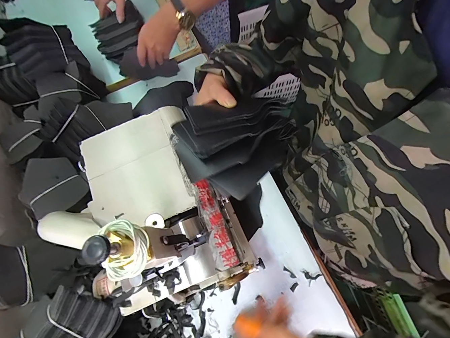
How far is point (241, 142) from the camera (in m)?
0.31
